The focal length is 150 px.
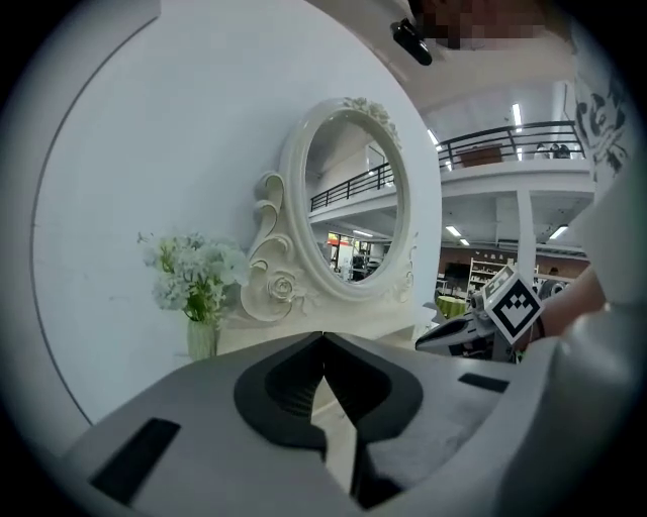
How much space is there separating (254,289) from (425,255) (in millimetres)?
836

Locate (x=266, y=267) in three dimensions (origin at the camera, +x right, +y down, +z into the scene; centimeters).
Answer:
(-11.4, 1.7, 30.0)

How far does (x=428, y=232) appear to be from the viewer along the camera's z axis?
2.482 feet

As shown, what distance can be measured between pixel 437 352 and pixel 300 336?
222 mm

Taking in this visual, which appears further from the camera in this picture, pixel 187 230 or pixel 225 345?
pixel 187 230

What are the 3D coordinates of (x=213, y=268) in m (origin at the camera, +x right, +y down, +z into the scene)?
(-0.135, 0.012, 0.168)

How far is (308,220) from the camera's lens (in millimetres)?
327

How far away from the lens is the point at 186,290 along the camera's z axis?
0.14 m

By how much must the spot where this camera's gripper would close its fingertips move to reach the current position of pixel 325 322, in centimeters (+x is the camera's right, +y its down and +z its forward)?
(-0.1, 11.4, 27.1)

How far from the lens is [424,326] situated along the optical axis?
0.49 metres

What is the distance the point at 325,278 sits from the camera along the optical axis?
14.31 inches

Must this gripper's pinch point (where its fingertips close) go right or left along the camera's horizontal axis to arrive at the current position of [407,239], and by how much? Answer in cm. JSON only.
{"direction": "right", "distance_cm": 33.1}

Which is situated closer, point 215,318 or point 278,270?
point 215,318

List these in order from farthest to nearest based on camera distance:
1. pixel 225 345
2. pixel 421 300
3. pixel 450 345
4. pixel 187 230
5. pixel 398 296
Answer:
pixel 421 300, pixel 398 296, pixel 187 230, pixel 225 345, pixel 450 345

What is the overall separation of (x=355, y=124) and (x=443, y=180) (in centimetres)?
303.7

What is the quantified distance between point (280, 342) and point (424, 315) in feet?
1.94

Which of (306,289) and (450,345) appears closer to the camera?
(450,345)

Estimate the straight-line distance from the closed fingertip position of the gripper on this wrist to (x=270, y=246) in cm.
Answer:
23.1

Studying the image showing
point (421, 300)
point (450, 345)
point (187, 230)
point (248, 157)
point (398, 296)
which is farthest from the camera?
point (421, 300)

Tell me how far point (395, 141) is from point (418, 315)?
675mm

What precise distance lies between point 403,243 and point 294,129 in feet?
1.74

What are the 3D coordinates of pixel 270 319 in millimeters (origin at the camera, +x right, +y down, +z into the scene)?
(-111, 131, 306)

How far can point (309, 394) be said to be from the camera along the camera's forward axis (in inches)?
3.35

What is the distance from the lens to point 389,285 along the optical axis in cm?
51.6

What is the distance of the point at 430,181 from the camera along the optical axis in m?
0.77

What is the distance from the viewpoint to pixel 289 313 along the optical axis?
333mm

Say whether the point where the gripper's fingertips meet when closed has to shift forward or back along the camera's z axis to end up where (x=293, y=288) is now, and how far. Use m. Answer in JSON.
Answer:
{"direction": "forward", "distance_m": 0.222}
